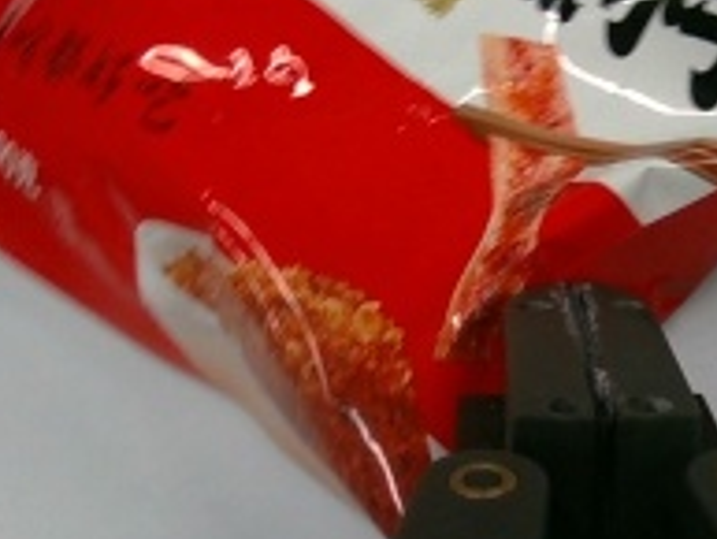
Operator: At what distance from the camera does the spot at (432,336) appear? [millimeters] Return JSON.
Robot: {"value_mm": 92}
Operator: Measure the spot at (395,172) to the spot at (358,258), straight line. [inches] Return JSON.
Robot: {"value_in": 0.5}
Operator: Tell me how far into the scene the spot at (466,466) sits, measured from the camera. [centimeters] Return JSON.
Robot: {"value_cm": 7.3}
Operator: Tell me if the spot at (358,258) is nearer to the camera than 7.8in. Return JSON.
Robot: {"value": true}
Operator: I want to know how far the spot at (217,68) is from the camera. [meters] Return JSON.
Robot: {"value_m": 0.124}
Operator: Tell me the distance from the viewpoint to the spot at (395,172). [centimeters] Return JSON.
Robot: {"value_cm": 10.3}
